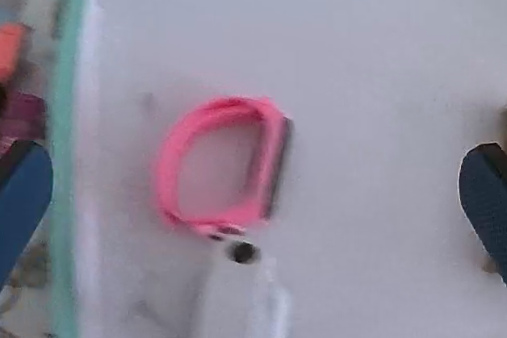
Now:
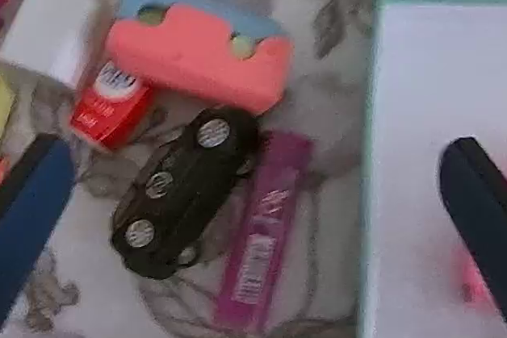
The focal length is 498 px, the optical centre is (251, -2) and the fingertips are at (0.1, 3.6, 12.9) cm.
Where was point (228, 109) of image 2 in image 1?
out of view
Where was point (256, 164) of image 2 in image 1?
out of view
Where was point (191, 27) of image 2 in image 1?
out of view
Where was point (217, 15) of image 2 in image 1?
out of view
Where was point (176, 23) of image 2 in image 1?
out of view
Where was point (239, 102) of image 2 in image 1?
out of view
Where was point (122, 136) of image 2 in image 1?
out of view
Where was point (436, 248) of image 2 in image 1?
[141, 180]
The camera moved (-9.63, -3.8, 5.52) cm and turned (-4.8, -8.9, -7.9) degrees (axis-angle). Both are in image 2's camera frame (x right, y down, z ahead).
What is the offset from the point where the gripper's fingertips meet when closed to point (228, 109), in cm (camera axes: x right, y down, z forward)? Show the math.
Same point in image 1: out of view, so can't triangulate
Depth ≈ 17.6 cm
Right of the camera = (x - centre x) · depth / focal length = (228 - 251) · 17.6 / 498 = -0.8 cm
Down from the camera = (y - centre y) · depth / focal length = (109 - (-2)) · 17.6 / 498 = 3.9 cm
Offset = (right, down, depth) - fingertips = (-0.8, 3.9, 17.6) - (0.1, 3.6, 12.9) = (-0.9, 0.3, 4.7) cm
Between the fingers? no
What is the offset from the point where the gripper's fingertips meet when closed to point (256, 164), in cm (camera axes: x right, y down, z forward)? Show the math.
Same point in image 1: out of view, so can't triangulate
Depth ≈ 18.4 cm
Right of the camera ≈ 0.2 cm
Down from the camera ≈ 6.4 cm
Offset = (right, down, depth) - fingertips = (0.2, 6.4, 18.4) - (0.1, 3.6, 12.9) = (0.1, 2.8, 5.5) cm
Between the fingers? no
